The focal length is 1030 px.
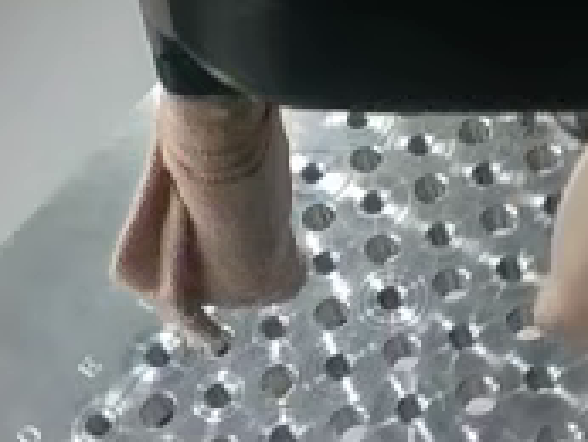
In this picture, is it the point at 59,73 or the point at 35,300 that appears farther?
the point at 59,73

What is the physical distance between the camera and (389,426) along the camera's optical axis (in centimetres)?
21.8

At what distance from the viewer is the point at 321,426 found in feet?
0.731

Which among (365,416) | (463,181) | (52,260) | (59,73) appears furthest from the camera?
(59,73)

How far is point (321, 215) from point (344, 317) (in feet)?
0.098

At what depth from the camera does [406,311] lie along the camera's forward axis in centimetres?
23.3

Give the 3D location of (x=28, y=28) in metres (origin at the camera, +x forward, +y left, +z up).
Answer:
(1.434, 0.358, 0.261)

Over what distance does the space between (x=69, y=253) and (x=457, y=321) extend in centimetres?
10.4

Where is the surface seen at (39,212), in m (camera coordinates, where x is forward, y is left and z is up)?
(0.282, 0.068, 0.002)

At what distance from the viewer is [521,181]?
244mm

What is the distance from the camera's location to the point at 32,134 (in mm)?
1317

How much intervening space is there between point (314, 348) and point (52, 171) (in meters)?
1.081

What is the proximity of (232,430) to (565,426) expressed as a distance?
0.236ft

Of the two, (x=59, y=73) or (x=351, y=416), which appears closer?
(x=351, y=416)

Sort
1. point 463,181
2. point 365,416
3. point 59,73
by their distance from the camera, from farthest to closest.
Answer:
point 59,73
point 463,181
point 365,416

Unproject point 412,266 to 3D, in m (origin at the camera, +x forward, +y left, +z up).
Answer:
(0.239, -0.028, -0.011)

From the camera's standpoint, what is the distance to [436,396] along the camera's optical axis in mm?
219

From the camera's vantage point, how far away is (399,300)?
0.771 feet

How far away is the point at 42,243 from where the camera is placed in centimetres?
27.5

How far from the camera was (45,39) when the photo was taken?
1.414 metres

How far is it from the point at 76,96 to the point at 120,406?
1.134 metres

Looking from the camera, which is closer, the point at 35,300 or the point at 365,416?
the point at 365,416

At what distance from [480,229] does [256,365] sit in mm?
61
